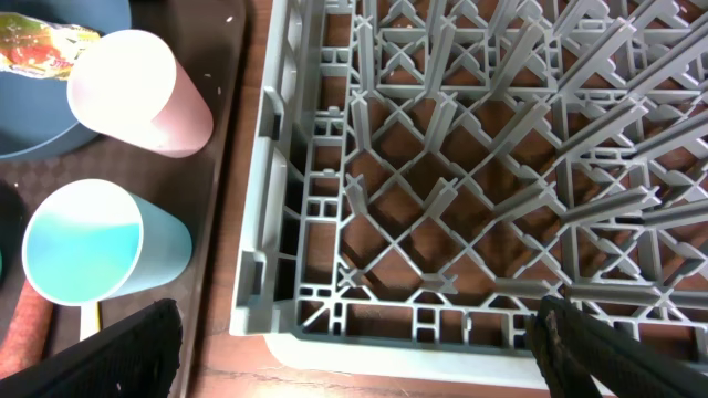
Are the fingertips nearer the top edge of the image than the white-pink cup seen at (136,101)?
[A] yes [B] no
B
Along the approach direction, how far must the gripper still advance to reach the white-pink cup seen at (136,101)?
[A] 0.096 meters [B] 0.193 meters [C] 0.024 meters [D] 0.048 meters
B
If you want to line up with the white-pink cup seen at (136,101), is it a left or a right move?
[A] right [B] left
B
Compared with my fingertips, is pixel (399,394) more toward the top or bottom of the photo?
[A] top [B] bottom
B
